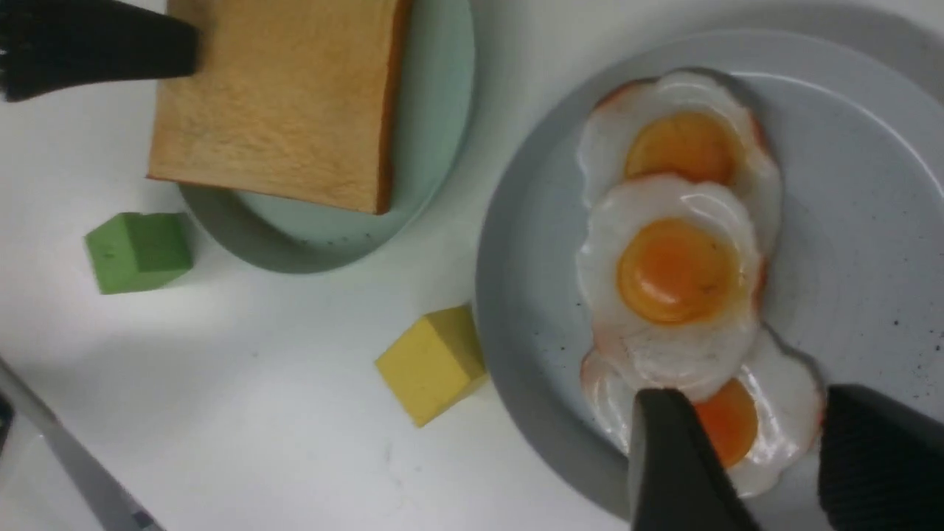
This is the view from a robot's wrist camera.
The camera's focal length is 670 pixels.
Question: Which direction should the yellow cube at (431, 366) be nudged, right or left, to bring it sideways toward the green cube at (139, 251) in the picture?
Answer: Left.

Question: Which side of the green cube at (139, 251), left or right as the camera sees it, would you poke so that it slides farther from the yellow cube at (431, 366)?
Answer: Right.

